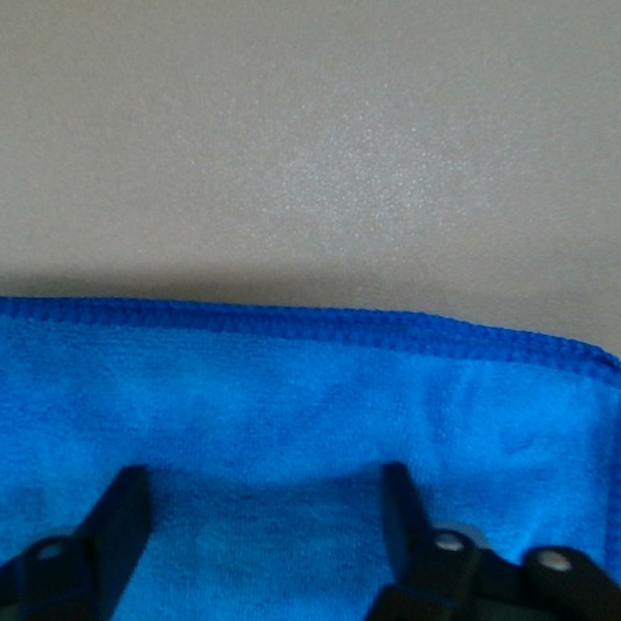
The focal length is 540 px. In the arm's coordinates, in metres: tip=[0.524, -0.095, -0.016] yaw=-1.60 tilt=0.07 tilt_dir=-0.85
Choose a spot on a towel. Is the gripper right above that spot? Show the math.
Towel: pixel (270, 375)
Spot straight below the gripper: (264, 486)
Gap right in the picture ≈ 0.002 m
Gap up in the picture ≈ 0.039 m
Picture right, in the arm's axes = (cos(yaw), sin(yaw)) = (cos(-1.60), sin(-1.60)) = (-0.029, -1.000)
Picture up, in the arm's axes = (-sin(yaw), cos(yaw)) = (1.000, -0.029)
Move = gap right · picture right + gap up · picture up = 0.002 · (-0.029, -1.000) + 0.039 · (1.000, -0.029) = (0.039, -0.003) m
Goal = tip + move = (0.524, -0.095) + (0.039, -0.003) = (0.563, -0.098) m
Length of the move = √(0.039² + (-0.003)²) = 0.039 m
Lined up (within 0.02 m)? 0.039 ≥ 0.02, so no
